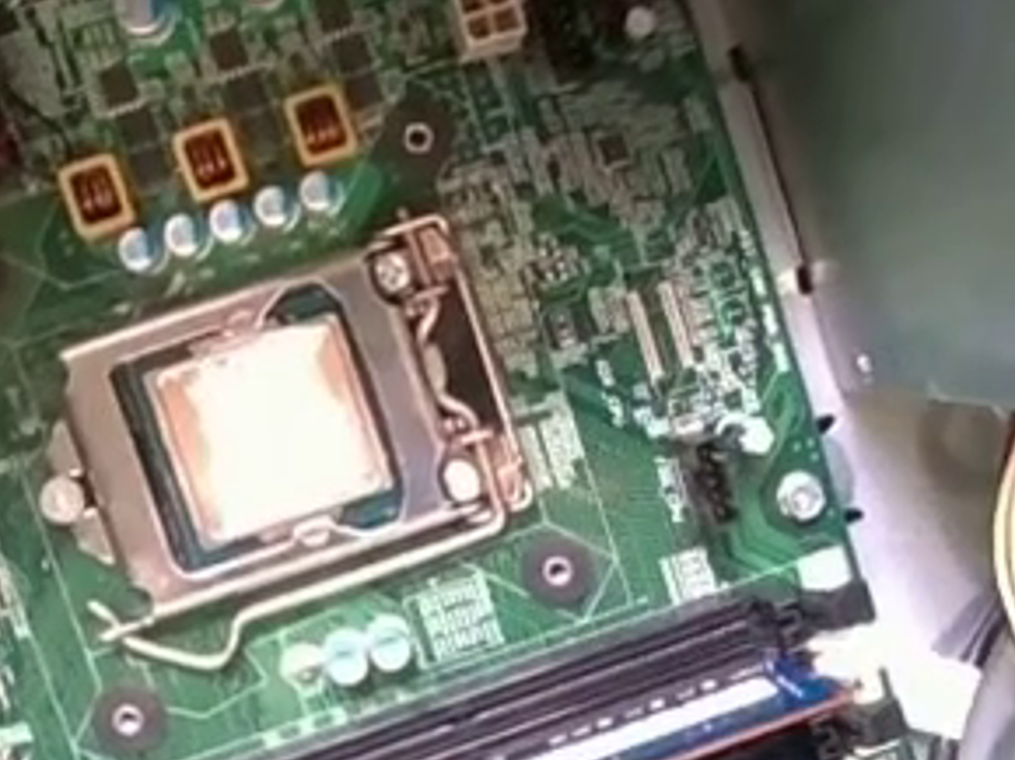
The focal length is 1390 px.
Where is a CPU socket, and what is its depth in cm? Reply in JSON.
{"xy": [288, 443], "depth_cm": 22.2}
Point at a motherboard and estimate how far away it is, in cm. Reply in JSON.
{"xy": [148, 320], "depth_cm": 21.9}
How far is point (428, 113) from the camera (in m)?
0.23
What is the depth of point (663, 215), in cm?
23.0
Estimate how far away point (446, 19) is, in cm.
22.4
